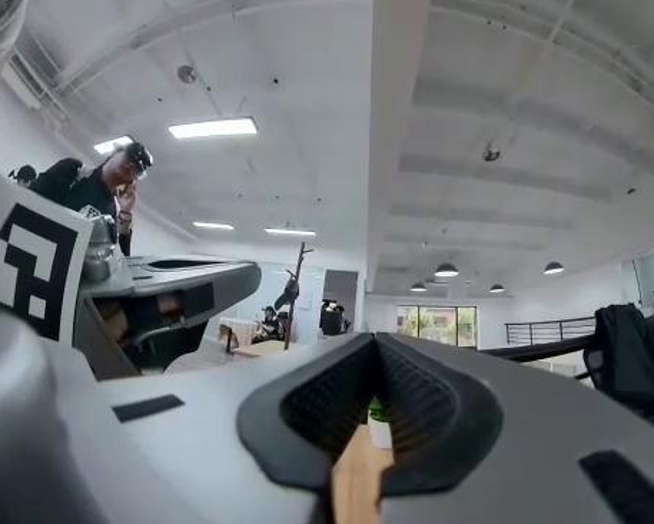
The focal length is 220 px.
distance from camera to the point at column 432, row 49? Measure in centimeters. 127.1
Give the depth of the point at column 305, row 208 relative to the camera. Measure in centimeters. 516.3
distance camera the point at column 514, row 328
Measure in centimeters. 498.2
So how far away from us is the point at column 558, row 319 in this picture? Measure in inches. 143.4
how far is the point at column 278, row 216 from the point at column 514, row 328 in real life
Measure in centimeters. 765.5
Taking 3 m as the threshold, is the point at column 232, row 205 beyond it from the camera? yes
